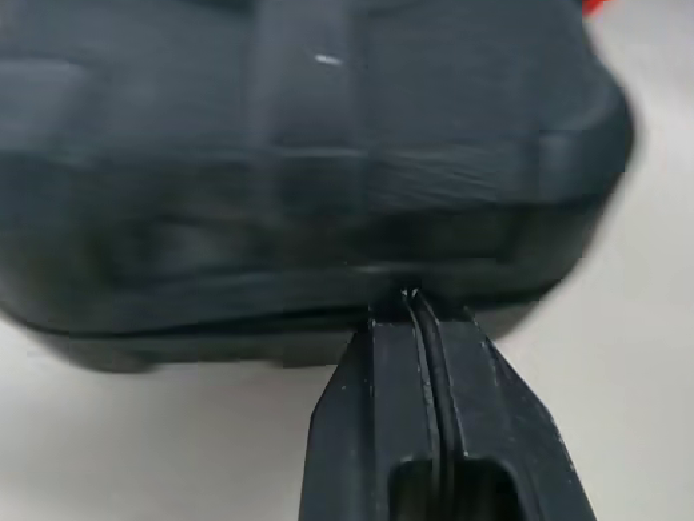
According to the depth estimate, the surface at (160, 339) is 0.098 m from the camera.
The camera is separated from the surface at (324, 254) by 0.084 m.
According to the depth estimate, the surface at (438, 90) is 0.084 m from the camera.
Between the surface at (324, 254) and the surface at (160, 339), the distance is 0.037 m.
